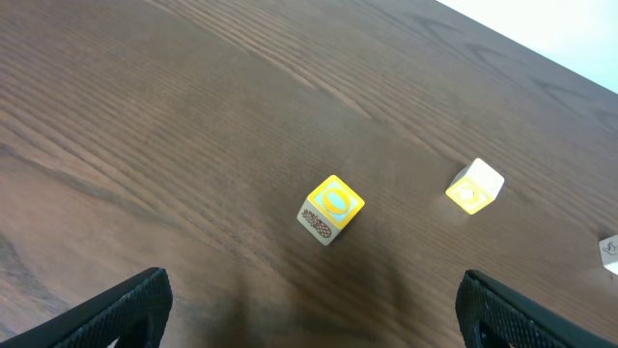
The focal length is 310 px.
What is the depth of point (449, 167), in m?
0.29
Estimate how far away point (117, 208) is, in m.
0.19
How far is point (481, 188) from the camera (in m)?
0.25
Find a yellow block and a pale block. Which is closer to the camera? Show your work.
Yellow block: pixel (329, 209), depth ≈ 19.6 cm
Pale block: pixel (474, 187), depth ≈ 25.1 cm
Comparison: 19.6 < 25.1
Closer: yellow block
